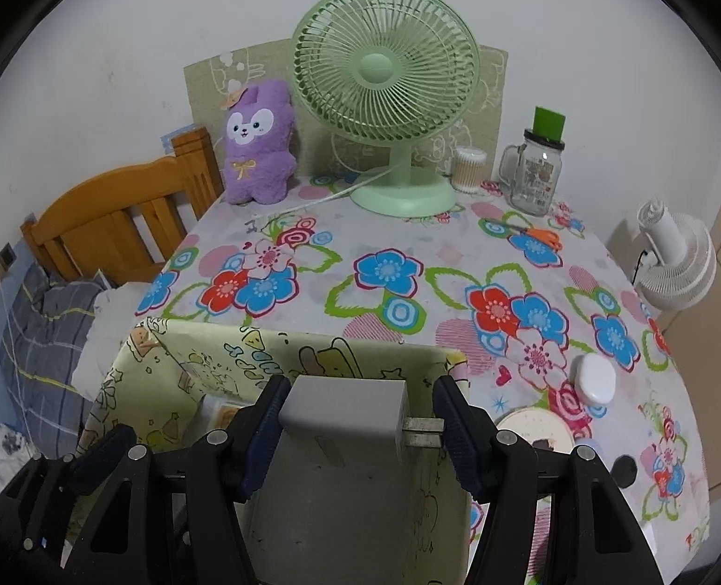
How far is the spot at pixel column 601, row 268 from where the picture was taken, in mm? 320 mm
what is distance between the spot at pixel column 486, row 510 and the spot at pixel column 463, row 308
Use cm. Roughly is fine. 19 cm
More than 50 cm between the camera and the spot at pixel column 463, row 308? no
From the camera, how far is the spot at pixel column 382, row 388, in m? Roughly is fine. 0.10 m
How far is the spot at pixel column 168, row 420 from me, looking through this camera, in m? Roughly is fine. 0.16 m
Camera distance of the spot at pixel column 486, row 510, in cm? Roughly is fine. 14 cm
